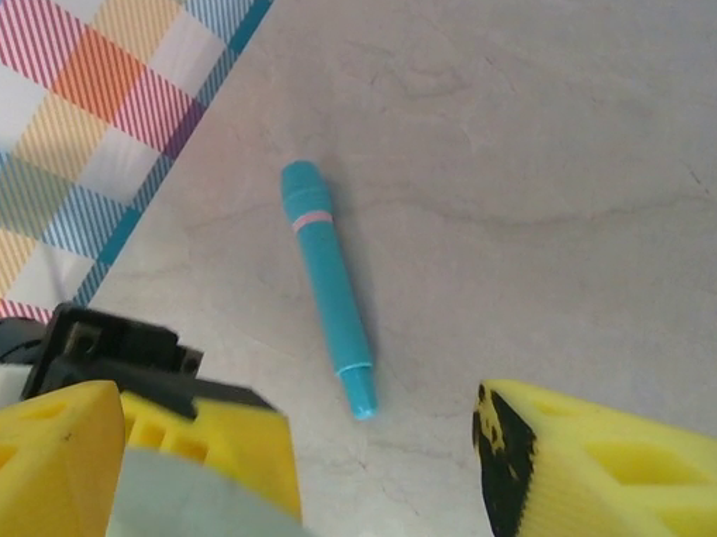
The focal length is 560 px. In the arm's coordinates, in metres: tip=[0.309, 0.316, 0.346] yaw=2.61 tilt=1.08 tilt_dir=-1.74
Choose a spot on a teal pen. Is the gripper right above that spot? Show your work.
Teal pen: at (327, 284)
Going straight down, the gripper lands at: (602, 478)
Gap right in the picture ≈ -0.168 m
Gap up in the picture ≈ 0.152 m
Picture right, in the arm's axes = (cos(yaw), sin(yaw)) = (cos(2.61), sin(2.61)) = (-0.862, 0.507)
Picture up, in the arm's axes = (-sin(yaw), cos(yaw)) = (-0.507, -0.862)
Move = gap right × picture right + gap up × picture up = -0.168 × (-0.862, 0.507) + 0.152 × (-0.507, -0.862) = (0.068, -0.216) m
New position = tip + move = (0.309, 0.316) + (0.068, -0.216) = (0.377, 0.100) m
Distance to move = √(0.068² + (-0.216)²) = 0.226 m
Lined up (within 0.02 m)? 0.226 ≥ 0.02, so no
